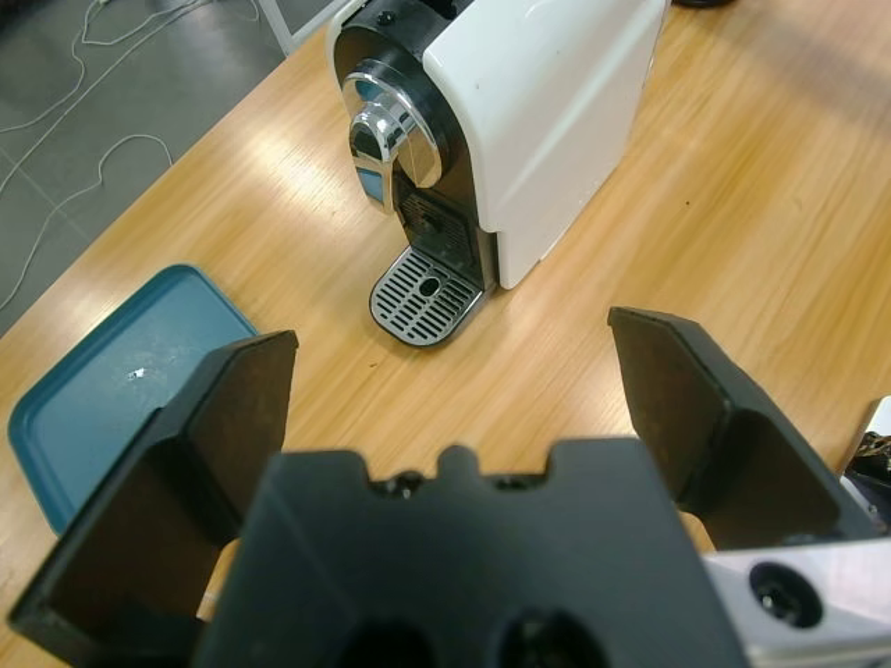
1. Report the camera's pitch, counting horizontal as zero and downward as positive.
approximately 66°
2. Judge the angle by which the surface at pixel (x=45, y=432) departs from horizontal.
approximately 1°
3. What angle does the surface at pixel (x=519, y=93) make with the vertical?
approximately 10°
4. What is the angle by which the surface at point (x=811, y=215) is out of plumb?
approximately 90°
